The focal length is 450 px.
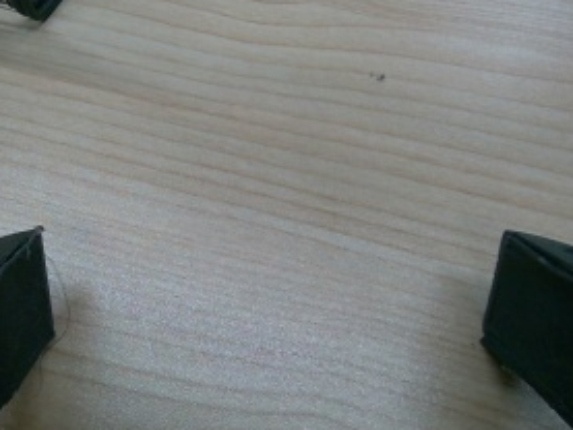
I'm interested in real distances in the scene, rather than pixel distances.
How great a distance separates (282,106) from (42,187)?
6.7cm

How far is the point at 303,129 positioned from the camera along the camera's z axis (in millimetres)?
122

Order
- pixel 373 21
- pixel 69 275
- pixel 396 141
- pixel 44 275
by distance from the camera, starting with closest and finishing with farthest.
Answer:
pixel 44 275
pixel 69 275
pixel 396 141
pixel 373 21

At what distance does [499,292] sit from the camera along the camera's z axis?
86 mm

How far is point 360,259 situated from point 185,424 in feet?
0.172

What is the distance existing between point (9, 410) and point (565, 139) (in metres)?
0.149

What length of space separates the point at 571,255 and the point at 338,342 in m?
0.045

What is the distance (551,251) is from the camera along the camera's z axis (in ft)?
0.253

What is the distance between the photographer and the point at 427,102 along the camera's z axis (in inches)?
5.11

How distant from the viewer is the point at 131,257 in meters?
0.101

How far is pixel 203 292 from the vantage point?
99 millimetres

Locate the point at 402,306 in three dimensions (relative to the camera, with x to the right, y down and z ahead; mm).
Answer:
(25, 20, 103)

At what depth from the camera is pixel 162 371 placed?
0.298 ft

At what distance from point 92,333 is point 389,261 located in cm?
6.9

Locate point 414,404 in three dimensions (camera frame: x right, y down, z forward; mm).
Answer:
(25, 38, 94)

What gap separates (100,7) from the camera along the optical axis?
0.136 metres

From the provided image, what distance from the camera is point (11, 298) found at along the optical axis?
65 millimetres

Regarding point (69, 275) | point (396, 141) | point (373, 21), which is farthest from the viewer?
point (373, 21)

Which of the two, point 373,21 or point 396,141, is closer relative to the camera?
point 396,141

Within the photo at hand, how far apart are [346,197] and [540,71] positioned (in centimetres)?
7.3

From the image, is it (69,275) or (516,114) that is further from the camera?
(516,114)

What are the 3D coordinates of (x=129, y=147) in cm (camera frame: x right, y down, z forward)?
(-4.1, -1.8, 11.4)

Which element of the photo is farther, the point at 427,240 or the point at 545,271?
the point at 427,240
